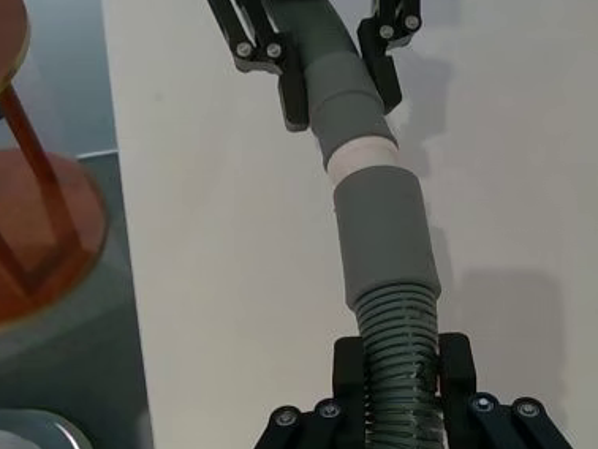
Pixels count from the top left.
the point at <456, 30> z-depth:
41.3 cm
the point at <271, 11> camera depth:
22.1 cm
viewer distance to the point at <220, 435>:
25.8 cm
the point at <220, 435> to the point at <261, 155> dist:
15.4 cm
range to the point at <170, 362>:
27.9 cm
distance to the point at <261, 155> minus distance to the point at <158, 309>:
5.3 cm
